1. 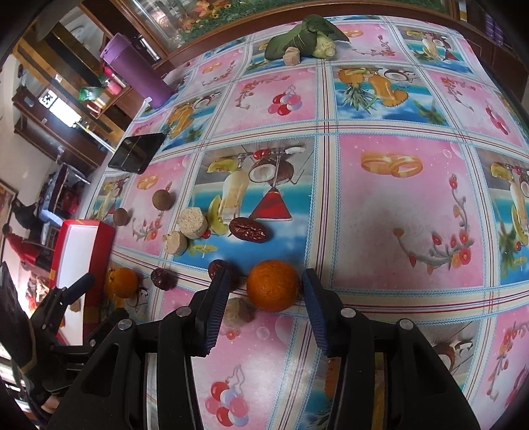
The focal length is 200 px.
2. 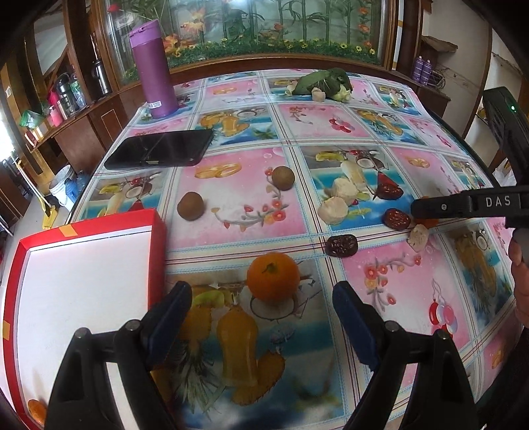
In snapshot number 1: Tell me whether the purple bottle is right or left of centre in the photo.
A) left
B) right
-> A
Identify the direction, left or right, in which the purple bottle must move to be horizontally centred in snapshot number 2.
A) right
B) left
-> A
